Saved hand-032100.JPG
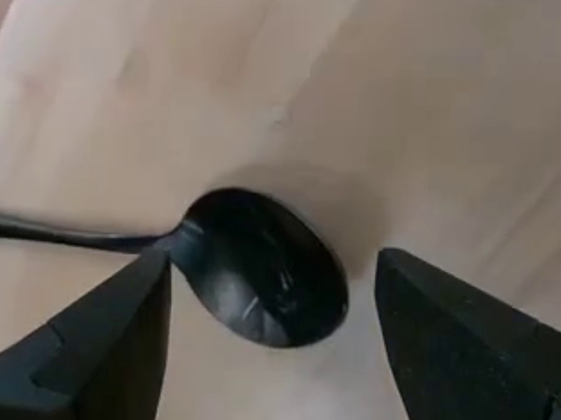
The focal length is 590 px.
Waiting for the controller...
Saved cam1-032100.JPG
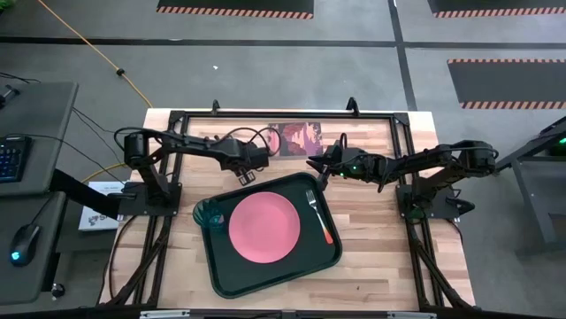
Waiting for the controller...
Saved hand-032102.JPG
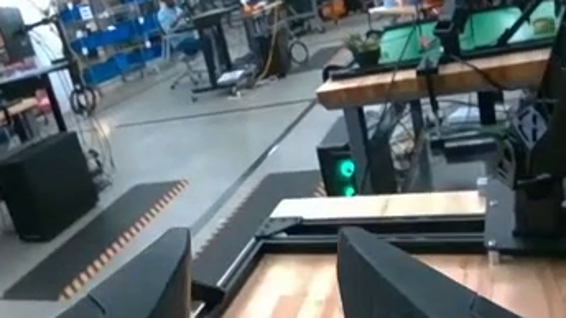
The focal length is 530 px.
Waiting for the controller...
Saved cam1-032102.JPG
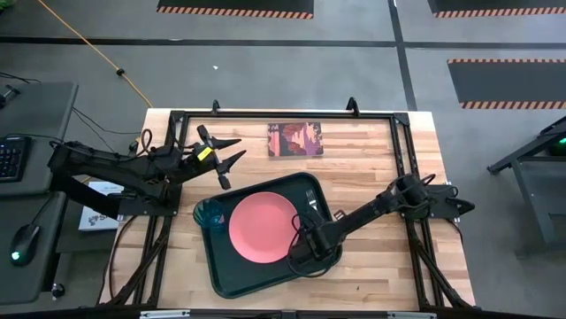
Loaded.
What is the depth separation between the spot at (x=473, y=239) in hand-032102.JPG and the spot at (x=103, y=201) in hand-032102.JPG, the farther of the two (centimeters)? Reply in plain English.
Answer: The spot at (x=103, y=201) in hand-032102.JPG sits deeper in the scene than the spot at (x=473, y=239) in hand-032102.JPG, by 292.4 cm.
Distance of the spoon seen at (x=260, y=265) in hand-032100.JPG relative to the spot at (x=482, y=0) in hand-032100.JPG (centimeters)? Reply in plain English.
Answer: Between the spot at (x=482, y=0) in hand-032100.JPG and the spoon seen at (x=260, y=265) in hand-032100.JPG, the distance is 7.6 cm.
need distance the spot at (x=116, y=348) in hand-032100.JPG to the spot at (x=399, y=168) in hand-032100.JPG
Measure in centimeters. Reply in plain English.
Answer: A string stretched from the spot at (x=116, y=348) in hand-032100.JPG to the spot at (x=399, y=168) in hand-032100.JPG would measure 8.6 cm.
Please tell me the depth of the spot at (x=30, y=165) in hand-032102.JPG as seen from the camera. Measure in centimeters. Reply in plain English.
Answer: The spot at (x=30, y=165) in hand-032102.JPG appears at a camera distance of 310.8 cm.
